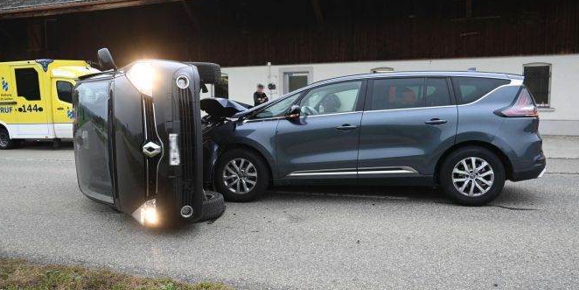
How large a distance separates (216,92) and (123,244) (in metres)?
13.7

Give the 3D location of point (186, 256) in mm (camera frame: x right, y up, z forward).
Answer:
(-946, -1023, 4116)

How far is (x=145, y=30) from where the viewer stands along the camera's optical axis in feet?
61.6

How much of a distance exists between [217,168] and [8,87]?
1045cm

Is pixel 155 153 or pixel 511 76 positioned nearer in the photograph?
pixel 155 153

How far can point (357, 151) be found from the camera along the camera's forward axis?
576 centimetres

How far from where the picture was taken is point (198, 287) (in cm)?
338

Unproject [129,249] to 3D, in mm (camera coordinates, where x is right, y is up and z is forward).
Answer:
(-1545, -1008, 4326)

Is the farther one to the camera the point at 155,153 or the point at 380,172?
the point at 380,172

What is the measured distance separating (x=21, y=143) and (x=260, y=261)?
1469 centimetres

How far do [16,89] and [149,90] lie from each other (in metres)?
11.1

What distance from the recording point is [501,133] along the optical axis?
5.49m

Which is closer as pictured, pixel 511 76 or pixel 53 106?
pixel 511 76

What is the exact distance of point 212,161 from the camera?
5986 mm

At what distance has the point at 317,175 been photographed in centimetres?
585

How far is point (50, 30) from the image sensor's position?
2083 centimetres

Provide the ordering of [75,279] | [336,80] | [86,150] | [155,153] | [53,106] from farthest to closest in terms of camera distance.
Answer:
[53,106]
[336,80]
[86,150]
[155,153]
[75,279]

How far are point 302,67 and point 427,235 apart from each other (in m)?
12.5

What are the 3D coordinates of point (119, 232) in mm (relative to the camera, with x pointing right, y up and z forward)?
(-1848, -950, 4853)

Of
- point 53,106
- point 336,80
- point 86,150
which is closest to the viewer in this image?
point 86,150

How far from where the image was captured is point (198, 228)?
16.2 feet

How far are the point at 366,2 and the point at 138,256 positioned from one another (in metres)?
13.6

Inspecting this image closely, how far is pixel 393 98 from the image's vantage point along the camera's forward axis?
5.85 metres
